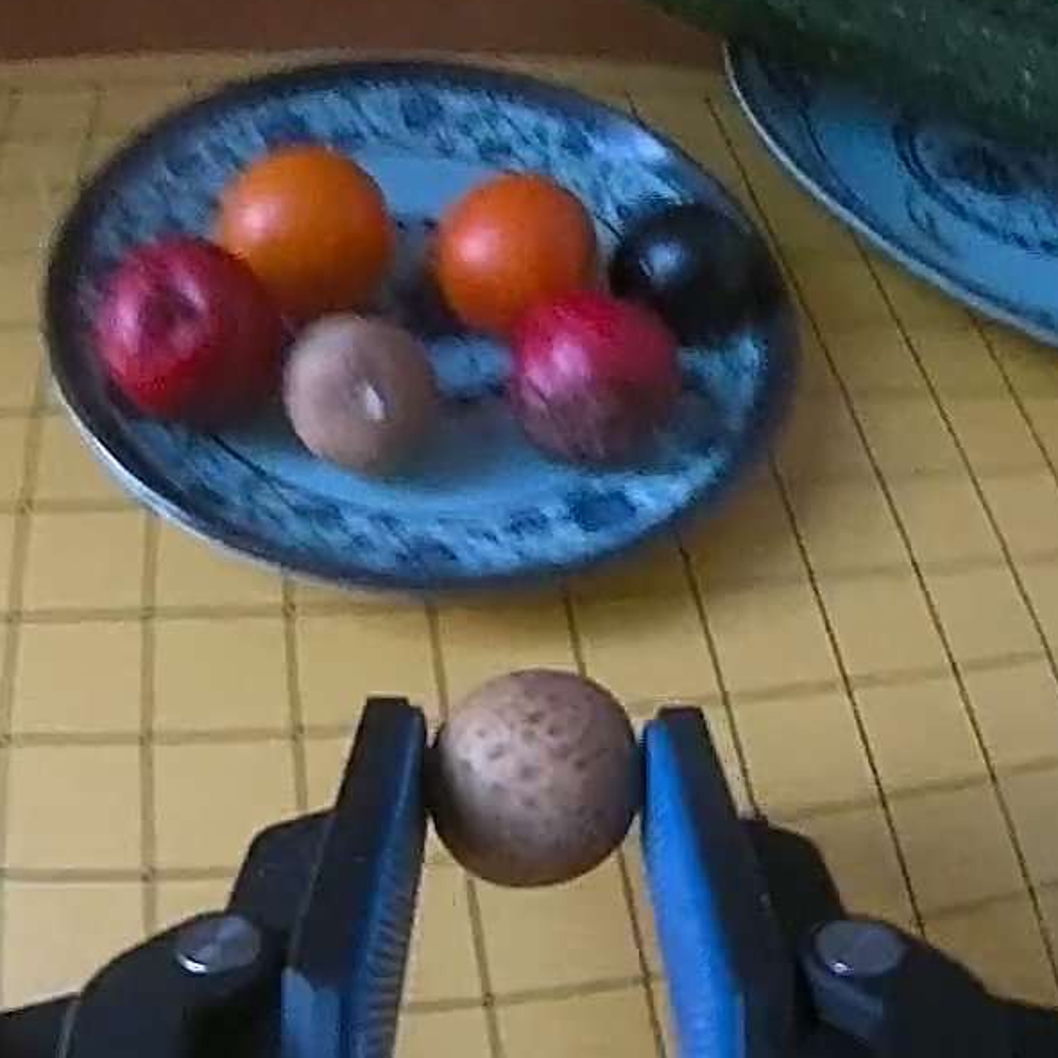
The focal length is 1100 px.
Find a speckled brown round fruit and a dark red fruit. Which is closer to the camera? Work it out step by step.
Speckled brown round fruit: pixel (534, 779), depth ≈ 10.6 cm
Dark red fruit: pixel (591, 376), depth ≈ 18.1 cm
Compare the depths: 10.6 < 18.1
Closer: speckled brown round fruit
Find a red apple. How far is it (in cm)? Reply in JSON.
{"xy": [185, 328], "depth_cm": 17.0}
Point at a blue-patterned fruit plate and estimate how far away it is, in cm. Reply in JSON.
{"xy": [208, 484], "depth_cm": 17.8}
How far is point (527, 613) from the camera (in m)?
0.184
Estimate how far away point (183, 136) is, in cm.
22.9
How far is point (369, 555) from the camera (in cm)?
17.3
